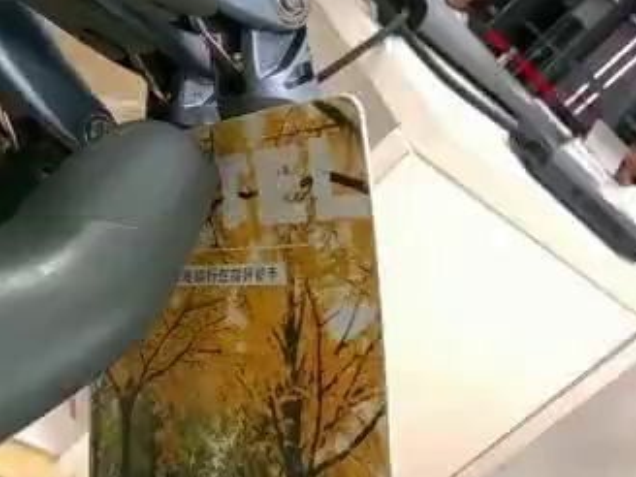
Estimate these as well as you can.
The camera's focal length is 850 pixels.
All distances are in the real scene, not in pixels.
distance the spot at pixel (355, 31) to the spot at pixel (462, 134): 0.081 metres
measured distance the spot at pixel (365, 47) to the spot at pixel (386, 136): 0.054 metres
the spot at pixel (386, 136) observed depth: 0.325 metres
